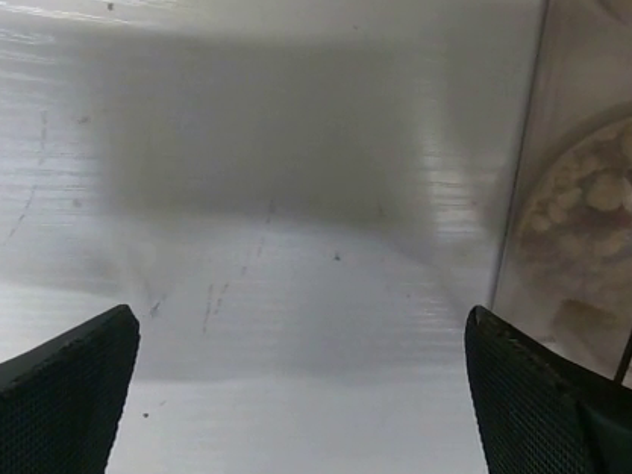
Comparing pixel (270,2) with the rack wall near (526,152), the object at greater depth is the rack wall near (526,152).
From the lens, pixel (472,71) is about 13.3 centimeters away.
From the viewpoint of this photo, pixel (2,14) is 11.7 centimeters away.
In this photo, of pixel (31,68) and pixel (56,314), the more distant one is pixel (56,314).
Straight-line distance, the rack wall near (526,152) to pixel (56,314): 12.7 centimeters.
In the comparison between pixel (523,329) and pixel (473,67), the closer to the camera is pixel (473,67).
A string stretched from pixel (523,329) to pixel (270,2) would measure 11.6 centimeters.
